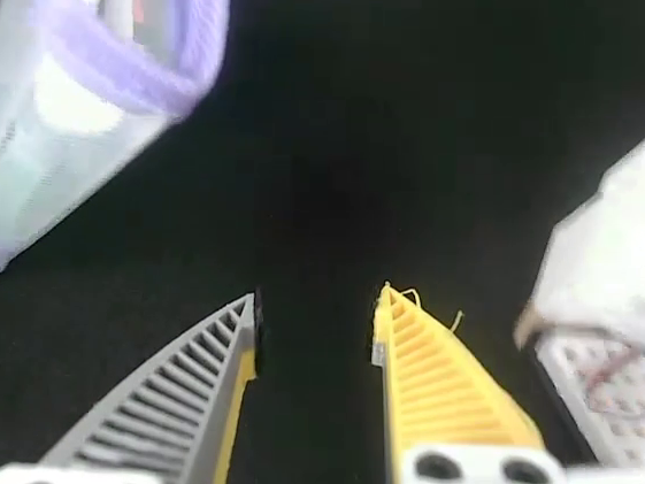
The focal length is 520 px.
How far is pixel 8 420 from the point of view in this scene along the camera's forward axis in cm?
28.6

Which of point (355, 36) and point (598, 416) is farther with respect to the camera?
point (355, 36)

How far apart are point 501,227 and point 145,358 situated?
0.21 meters

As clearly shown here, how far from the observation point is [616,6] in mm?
342

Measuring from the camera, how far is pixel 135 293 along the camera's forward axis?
0.30m

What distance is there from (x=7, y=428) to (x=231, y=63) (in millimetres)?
262

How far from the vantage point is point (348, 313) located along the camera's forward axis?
283 millimetres

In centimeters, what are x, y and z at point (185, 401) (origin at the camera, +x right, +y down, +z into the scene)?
(-2.5, 2.9, 9.5)

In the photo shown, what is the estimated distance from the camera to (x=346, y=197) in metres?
0.31

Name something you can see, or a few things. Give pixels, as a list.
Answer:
- pouch [62,92]

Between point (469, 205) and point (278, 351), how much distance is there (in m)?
0.14

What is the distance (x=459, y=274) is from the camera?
284 millimetres

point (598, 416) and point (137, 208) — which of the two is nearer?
point (598, 416)

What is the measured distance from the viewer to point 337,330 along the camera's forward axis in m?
0.28

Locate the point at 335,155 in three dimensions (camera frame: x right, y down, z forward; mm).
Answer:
(8, -54, 324)

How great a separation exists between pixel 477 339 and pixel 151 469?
0.717 feet

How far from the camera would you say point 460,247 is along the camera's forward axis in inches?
11.38
